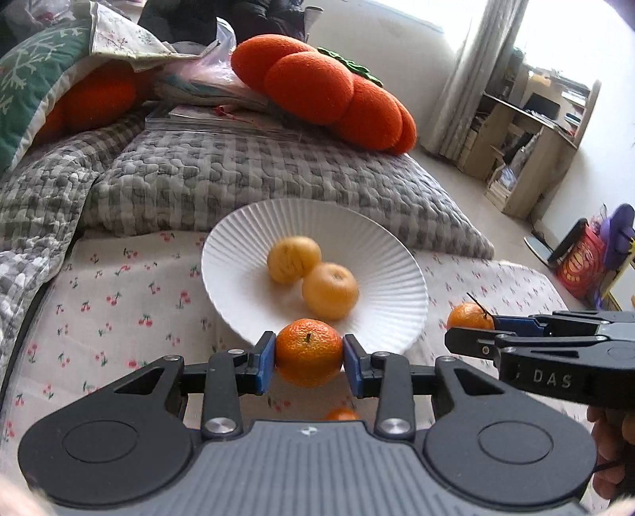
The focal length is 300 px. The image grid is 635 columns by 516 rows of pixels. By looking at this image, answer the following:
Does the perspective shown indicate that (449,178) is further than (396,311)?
Yes

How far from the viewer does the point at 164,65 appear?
40.0cm

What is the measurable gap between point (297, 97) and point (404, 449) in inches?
16.39

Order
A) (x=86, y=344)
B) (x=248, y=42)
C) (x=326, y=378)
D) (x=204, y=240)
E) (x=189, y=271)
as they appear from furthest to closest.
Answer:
(x=248, y=42) → (x=204, y=240) → (x=189, y=271) → (x=86, y=344) → (x=326, y=378)

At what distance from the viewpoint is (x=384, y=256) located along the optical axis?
0.313 m

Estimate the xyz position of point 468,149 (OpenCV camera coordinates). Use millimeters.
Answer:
(1267, -959, 1959)

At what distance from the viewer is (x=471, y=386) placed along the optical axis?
3.06 inches

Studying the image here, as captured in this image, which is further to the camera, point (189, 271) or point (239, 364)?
point (189, 271)

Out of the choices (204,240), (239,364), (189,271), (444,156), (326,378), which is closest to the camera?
(239,364)

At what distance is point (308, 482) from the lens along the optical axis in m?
0.044

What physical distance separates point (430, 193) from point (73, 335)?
477 millimetres

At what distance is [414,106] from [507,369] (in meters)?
2.416

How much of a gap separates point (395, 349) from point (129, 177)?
12.66 inches

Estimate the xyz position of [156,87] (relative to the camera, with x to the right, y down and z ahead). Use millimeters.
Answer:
(-281, -340, 417)

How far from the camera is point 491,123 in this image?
177.3 centimetres

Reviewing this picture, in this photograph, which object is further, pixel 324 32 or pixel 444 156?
pixel 444 156

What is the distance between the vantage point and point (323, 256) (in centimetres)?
32.0

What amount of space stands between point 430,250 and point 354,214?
0.457ft

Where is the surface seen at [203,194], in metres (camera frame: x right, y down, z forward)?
(-0.115, -0.084, 0.305)

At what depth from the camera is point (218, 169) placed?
1.034ft

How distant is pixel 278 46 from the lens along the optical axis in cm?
35.8

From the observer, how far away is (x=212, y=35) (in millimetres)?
723

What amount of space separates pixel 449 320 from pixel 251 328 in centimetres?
14.3
